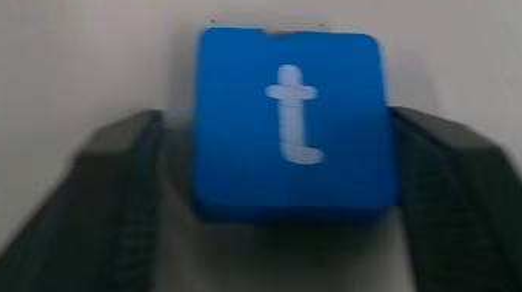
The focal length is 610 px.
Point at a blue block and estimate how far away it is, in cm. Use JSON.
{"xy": [293, 145], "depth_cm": 9.7}
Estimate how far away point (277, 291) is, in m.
0.095
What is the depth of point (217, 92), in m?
0.099
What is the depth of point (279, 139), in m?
0.097
